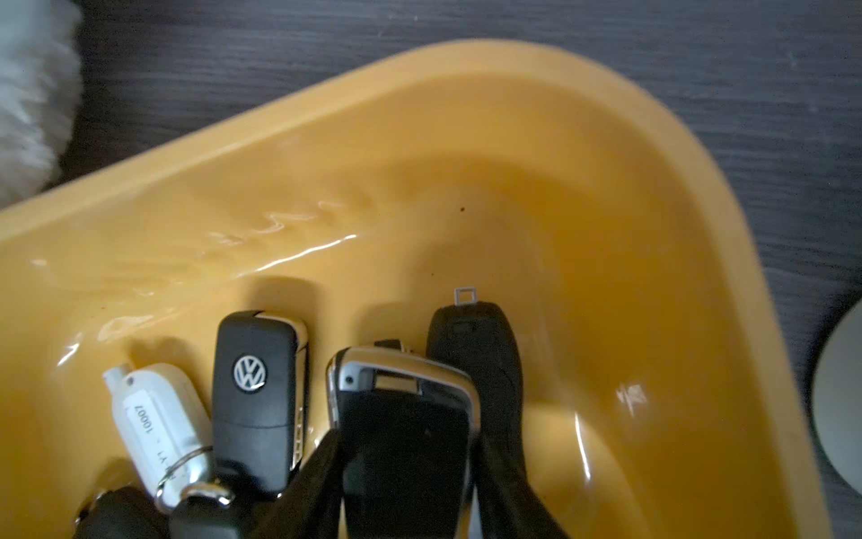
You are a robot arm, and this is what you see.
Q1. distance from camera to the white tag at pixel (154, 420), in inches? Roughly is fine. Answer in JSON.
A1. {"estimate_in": 5}

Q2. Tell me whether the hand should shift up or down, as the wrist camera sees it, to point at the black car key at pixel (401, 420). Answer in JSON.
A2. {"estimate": "up"}

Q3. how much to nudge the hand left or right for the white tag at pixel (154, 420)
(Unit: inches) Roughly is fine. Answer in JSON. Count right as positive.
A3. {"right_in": -4}

